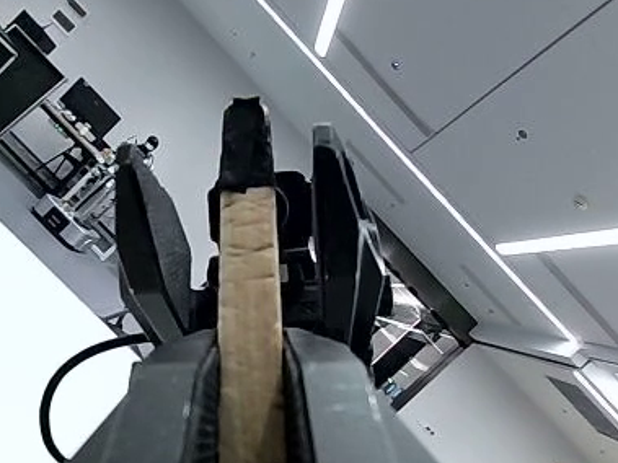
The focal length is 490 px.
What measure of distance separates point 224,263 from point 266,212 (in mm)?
15

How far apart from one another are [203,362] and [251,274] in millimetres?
24

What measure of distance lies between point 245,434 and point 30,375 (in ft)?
1.332

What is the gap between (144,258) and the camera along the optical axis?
126mm

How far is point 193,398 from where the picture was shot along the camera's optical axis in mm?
65

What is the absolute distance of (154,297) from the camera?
0.128 meters

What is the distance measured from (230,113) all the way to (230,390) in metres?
0.071

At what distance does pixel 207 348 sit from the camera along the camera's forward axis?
8.0cm

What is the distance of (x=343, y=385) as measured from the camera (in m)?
0.069

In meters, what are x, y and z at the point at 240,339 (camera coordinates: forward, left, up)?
(0.084, 0.012, -0.019)

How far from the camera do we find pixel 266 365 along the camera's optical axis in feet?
0.266

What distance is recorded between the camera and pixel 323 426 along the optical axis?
6.1 centimetres

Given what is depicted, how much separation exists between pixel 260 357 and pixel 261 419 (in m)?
0.011

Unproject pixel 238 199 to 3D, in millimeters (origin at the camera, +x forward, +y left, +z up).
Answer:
(106, 15, 7)

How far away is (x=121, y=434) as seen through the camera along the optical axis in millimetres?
58

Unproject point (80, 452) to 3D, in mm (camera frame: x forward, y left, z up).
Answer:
(56, 29, -27)

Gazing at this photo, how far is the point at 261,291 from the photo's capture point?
3.58 inches
